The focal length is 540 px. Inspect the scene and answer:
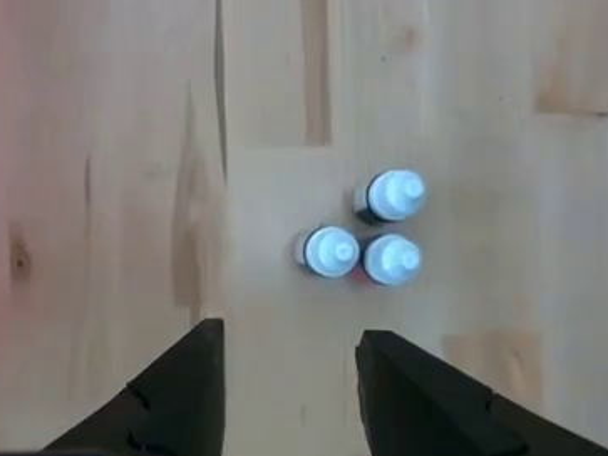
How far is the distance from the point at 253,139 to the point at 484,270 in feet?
0.364

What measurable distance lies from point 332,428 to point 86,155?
5.90 inches

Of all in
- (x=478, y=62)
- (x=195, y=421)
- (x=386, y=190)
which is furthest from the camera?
(x=478, y=62)

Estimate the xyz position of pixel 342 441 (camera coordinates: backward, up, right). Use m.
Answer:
(-0.223, -0.088, 0.015)

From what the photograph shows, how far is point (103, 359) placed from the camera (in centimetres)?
20.9

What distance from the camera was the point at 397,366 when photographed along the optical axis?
0.284 ft

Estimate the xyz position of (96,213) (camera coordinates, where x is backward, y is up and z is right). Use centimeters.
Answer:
(-21.1, 0.6, -8.4)

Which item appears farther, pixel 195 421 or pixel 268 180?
pixel 268 180

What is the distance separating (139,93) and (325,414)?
0.497 ft

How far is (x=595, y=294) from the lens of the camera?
24.2 cm

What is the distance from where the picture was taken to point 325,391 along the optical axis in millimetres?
223

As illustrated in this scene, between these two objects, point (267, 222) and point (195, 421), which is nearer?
point (195, 421)

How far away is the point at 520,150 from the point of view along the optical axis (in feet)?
0.787

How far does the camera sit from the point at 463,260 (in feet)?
0.768

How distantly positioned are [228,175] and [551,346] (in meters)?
0.154

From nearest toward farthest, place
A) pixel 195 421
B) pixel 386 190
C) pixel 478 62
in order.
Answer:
pixel 195 421, pixel 386 190, pixel 478 62

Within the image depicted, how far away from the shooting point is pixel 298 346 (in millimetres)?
222

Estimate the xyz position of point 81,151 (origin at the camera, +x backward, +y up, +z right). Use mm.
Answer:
(-211, 31, -90)

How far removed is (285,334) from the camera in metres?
0.221

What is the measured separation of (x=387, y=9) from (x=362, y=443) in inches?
7.11

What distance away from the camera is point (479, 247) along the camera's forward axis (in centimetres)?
23.5

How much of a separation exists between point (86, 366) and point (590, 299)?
0.698 ft
